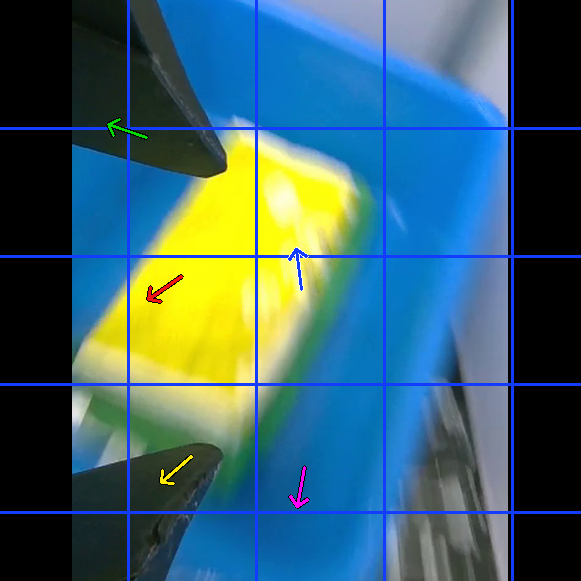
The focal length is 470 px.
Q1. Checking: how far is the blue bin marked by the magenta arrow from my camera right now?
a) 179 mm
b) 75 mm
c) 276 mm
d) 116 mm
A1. c)

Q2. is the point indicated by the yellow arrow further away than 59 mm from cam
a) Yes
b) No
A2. a)

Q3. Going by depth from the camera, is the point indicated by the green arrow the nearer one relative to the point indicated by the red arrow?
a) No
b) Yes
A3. b)

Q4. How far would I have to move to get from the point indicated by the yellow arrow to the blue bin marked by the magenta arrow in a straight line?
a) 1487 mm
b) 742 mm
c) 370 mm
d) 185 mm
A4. d)

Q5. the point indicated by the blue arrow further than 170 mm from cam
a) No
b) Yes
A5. b)

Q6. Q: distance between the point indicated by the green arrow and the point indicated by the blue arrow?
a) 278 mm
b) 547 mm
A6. a)

